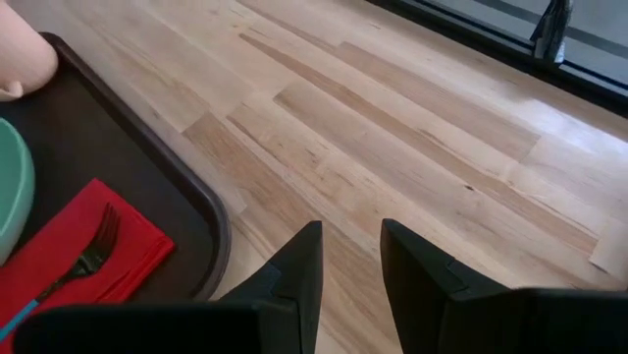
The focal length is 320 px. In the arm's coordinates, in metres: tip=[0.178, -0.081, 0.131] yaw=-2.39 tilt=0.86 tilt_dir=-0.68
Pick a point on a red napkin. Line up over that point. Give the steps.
Red napkin: pixel (44, 259)
Where the gripper would land: (364, 293)
Gap right in the image ≈ -0.270 m
Gap up in the image ≈ 0.029 m
Image right, in the arm's axes = (cos(yaw), sin(yaw)) = (cos(-2.39), sin(-2.39)) = (-0.731, -0.683)
Image up, in the arm's axes = (-sin(yaw), cos(yaw)) = (0.683, -0.731)
Move = gap right * image right + gap up * image up = -0.270 * (-0.731, -0.683) + 0.029 * (0.683, -0.731) = (0.217, 0.163) m
Target = tip + move = (0.178, -0.081) + (0.217, 0.163) = (0.395, 0.082) m
Distance to move = sqrt(0.217^2 + 0.163^2) = 0.271 m
Lined up before the move (within 0.02 m)? 0.271 >= 0.02, so no
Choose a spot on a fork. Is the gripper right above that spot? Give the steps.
Fork: pixel (92, 259)
Where the gripper would land: (364, 293)
Gap right in the image ≈ -0.225 m
Gap up in the image ≈ 0.028 m
Image right, in the arm's axes = (cos(yaw), sin(yaw)) = (cos(-2.39), sin(-2.39)) = (-0.731, -0.683)
Image up, in the arm's axes = (-sin(yaw), cos(yaw)) = (0.683, -0.731)
Move = gap right * image right + gap up * image up = -0.225 * (-0.731, -0.683) + 0.028 * (0.683, -0.731) = (0.184, 0.133) m
Target = tip + move = (0.178, -0.081) + (0.184, 0.133) = (0.362, 0.052) m
Distance to move = sqrt(0.184^2 + 0.133^2) = 0.227 m
Lined up (within 0.02 m)? 0.227 >= 0.02, so no
